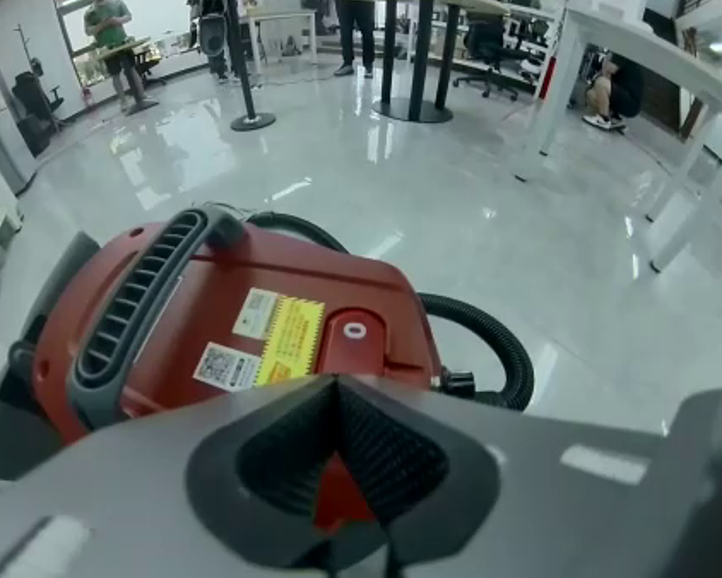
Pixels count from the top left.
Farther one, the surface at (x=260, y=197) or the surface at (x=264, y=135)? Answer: I think the surface at (x=264, y=135).
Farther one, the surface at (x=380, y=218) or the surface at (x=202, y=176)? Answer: I think the surface at (x=202, y=176).
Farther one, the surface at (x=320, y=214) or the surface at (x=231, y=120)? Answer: I think the surface at (x=231, y=120).
